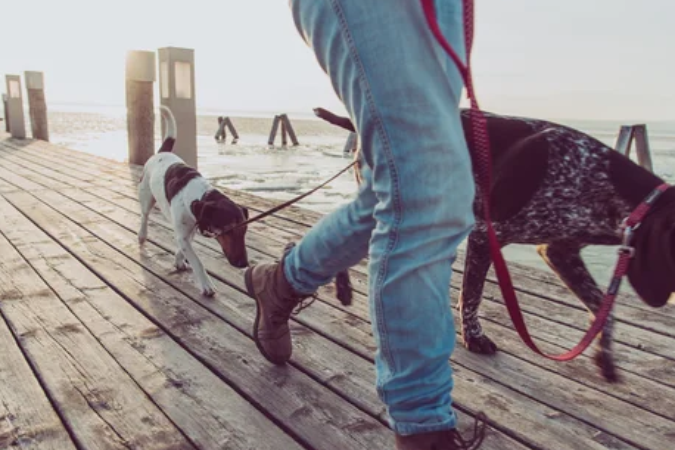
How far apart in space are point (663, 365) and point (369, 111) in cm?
171

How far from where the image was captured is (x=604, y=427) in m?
1.62

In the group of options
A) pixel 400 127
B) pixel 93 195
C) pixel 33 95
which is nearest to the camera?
pixel 400 127

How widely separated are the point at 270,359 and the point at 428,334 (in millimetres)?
923

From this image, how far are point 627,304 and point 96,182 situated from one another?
5524 millimetres

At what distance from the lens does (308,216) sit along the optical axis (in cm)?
455

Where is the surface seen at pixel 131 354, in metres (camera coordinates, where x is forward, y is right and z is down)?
(1.95, -0.78, 0.49)

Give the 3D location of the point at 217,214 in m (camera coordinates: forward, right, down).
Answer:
(2.73, -0.63, -0.05)

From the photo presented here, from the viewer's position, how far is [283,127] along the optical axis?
700 inches

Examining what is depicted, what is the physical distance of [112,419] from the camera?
1538 mm

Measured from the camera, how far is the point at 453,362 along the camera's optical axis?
200 centimetres

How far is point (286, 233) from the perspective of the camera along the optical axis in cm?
395

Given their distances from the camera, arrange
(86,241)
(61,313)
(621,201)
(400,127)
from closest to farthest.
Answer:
(400,127) → (621,201) → (61,313) → (86,241)

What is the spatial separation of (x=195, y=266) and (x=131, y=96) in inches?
197

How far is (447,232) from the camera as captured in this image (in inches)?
45.4

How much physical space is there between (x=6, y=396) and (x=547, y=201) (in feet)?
6.48

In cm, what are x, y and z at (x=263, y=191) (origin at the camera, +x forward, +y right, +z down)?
(693, -99, -45)

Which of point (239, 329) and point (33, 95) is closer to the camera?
point (239, 329)

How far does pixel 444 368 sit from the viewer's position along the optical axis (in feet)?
3.87

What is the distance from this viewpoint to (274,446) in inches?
57.4

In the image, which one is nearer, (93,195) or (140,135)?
(93,195)

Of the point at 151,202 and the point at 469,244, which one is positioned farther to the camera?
the point at 151,202

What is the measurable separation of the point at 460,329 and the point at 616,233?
75cm
